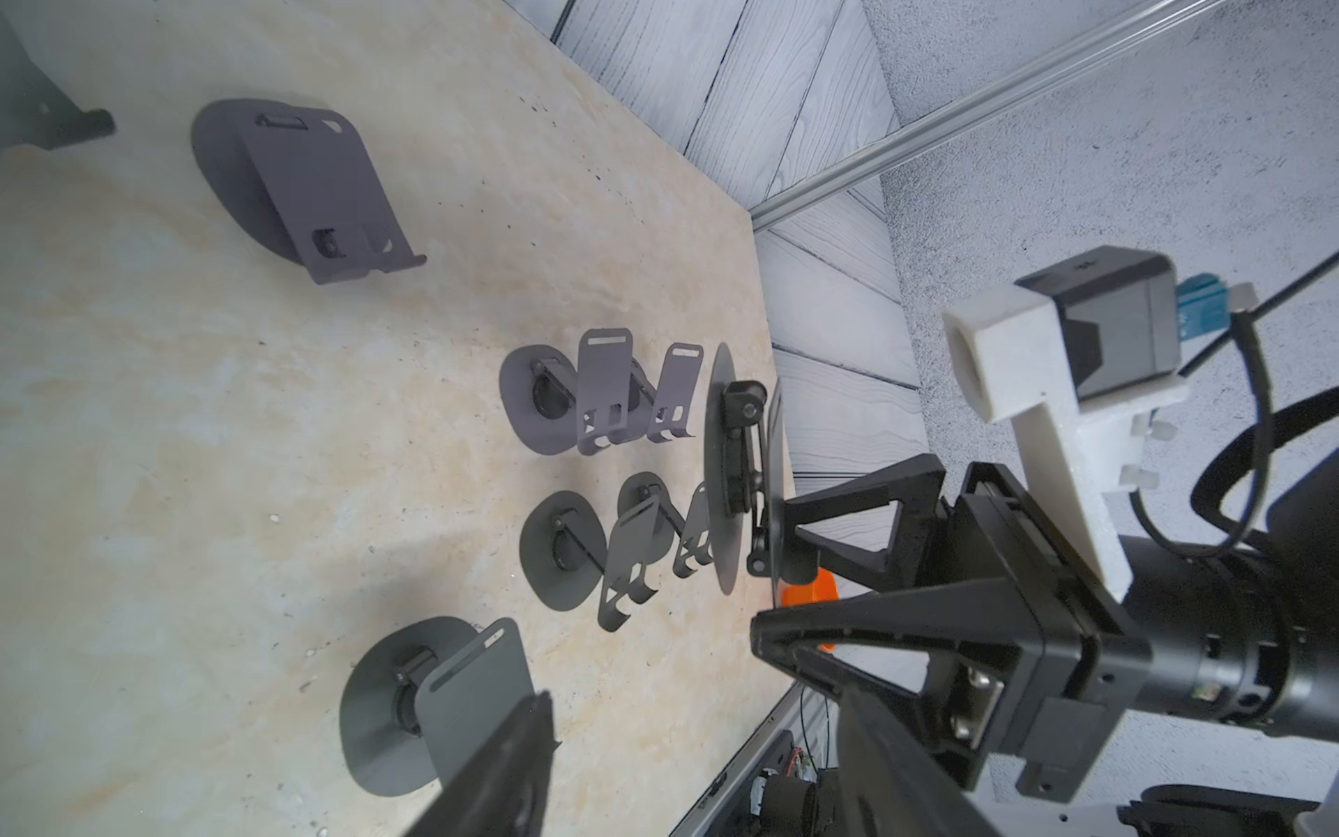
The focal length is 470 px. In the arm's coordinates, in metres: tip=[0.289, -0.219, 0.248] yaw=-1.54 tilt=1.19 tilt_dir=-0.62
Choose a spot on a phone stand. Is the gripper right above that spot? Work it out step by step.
Phone stand: pixel (724, 471)
Going straight down, the gripper lands at: (271, 669)
Error right in the image ≈ 0.062 m
Error up in the image ≈ 0.068 m
Image right, in the arm's axes = (cos(yaw), sin(yaw)) = (cos(-1.54), sin(-1.54)) = (0.031, -1.000)
Image up, in the arm's axes = (-sin(yaw), cos(yaw)) = (1.000, 0.031)
Move = error right × image right + error up × image up = 0.062 × (0.031, -1.000) + 0.068 × (1.000, 0.031) = (0.070, -0.060) m
Goal = tip + move = (0.289, -0.219) + (0.070, -0.060) = (0.359, -0.279) m
Distance to move = √(0.070² + (-0.060)²) = 0.092 m
Lined up (within 0.02 m)? 0.092 ≥ 0.02, so no
